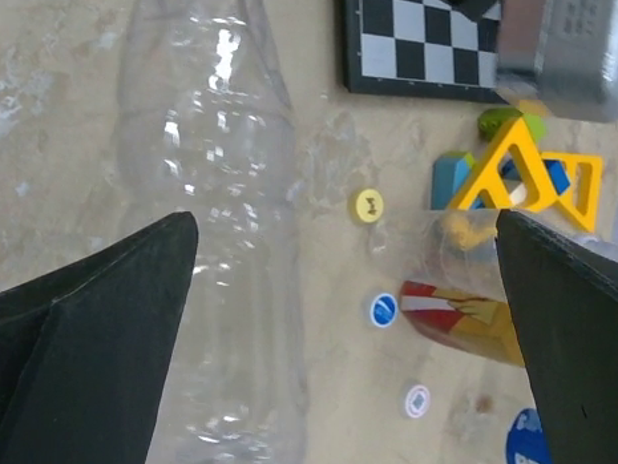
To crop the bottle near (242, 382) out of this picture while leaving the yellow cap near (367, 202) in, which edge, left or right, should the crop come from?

left

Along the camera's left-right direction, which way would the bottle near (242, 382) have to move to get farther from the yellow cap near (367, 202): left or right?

left

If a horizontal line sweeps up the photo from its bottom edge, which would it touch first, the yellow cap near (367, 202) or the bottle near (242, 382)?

the bottle

